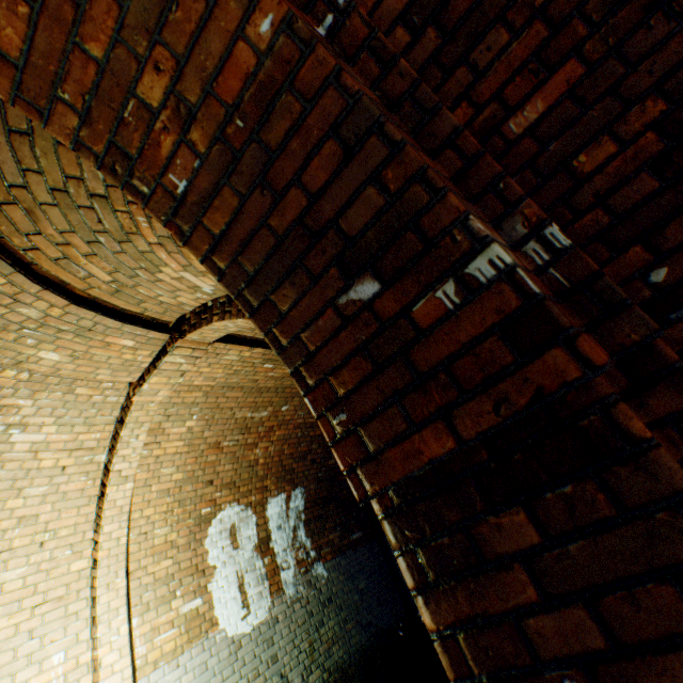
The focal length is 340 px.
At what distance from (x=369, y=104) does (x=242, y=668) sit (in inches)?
233

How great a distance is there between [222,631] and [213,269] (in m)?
5.17

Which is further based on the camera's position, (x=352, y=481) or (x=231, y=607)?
(x=231, y=607)

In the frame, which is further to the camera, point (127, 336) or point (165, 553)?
point (165, 553)

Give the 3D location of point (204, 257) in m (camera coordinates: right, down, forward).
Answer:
(-0.46, -0.28, 1.14)

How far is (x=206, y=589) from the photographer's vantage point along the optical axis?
175 inches

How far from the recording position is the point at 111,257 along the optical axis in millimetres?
2281

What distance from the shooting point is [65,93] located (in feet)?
3.17

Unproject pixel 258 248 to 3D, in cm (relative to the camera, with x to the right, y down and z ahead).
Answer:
(-26, -29, 106)

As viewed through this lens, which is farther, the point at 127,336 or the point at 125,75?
the point at 127,336

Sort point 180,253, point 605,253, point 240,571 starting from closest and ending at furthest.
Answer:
point 605,253
point 180,253
point 240,571

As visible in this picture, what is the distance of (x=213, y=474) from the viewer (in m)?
4.95

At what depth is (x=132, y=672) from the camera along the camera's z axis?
357cm

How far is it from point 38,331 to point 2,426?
1225 millimetres

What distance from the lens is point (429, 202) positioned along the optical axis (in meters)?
0.85

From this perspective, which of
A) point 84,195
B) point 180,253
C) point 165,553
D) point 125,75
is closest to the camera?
point 125,75

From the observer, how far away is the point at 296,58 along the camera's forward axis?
0.86 m

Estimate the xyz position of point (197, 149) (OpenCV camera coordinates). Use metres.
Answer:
(-0.42, -0.56, 1.00)

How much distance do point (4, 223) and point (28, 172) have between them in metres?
0.43

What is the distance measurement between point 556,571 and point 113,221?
2.51 meters

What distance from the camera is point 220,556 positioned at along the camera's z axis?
4777mm

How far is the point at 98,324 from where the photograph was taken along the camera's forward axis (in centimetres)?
272

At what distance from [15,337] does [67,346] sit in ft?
1.06
